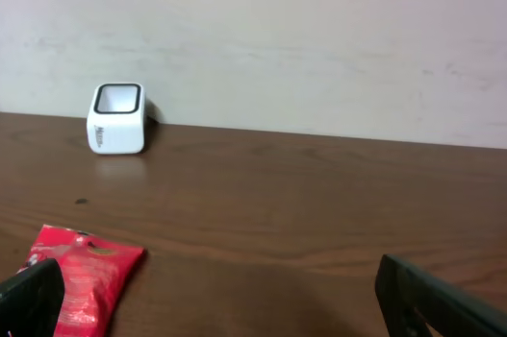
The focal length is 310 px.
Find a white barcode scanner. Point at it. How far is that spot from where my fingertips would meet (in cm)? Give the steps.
Where the fingertips would meet: at (213, 286), depth ≈ 9.5 cm
White barcode scanner: at (115, 118), depth ≈ 47.8 cm
Ahead = object depth - fingertip depth = 47.8 - 9.5 = 38.3 cm
Right of the fingertips ≈ -15.1 cm
Down from the fingertips ≈ -11.6 cm
Total distance = √(ahead² + right² + down²) = √(38.3² + (-15.1)² + (-11.6)²) = 42.8 cm
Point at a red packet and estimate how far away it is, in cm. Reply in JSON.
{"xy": [96, 260], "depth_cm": 27.1}
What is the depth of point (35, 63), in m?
0.60
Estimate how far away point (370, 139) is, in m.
0.58
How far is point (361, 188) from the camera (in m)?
0.43
